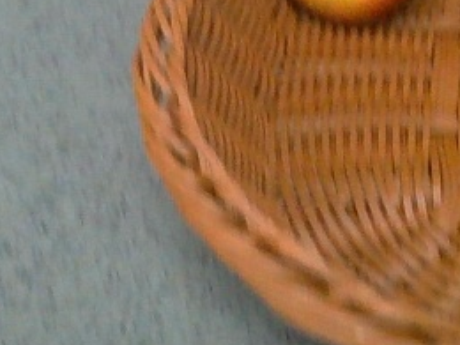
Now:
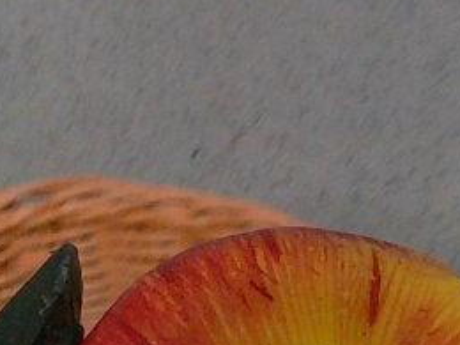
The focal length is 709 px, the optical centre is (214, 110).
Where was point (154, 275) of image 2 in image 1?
moved
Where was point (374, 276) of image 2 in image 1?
moved
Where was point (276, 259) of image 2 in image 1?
moved
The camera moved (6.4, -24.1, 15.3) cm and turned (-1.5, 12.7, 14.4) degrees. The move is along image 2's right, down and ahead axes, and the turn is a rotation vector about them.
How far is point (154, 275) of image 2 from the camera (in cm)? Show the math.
Same point in image 1: it moved, so can't triangulate
Depth by eye ~ 8.2 cm
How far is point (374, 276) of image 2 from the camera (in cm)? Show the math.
Same point in image 1: it moved, so can't triangulate
Depth by eye ~ 7.7 cm
